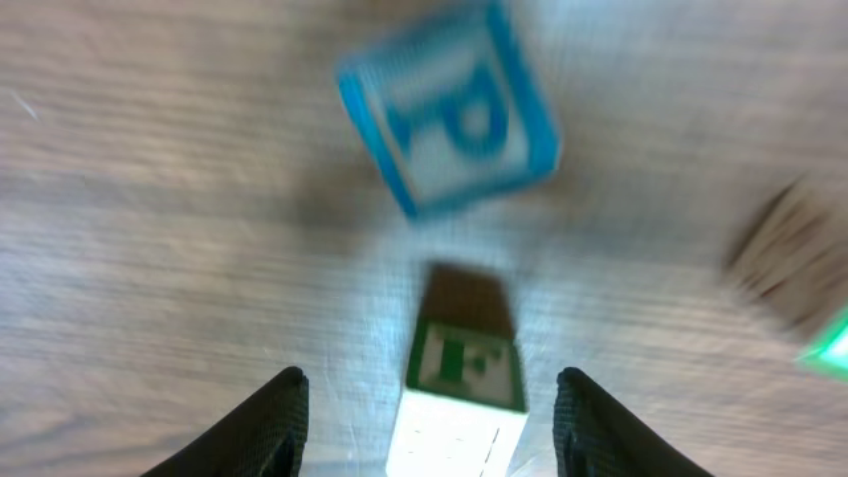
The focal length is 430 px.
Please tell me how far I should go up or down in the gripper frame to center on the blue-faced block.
6.3 cm up
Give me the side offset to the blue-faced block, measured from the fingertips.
0.3 cm right
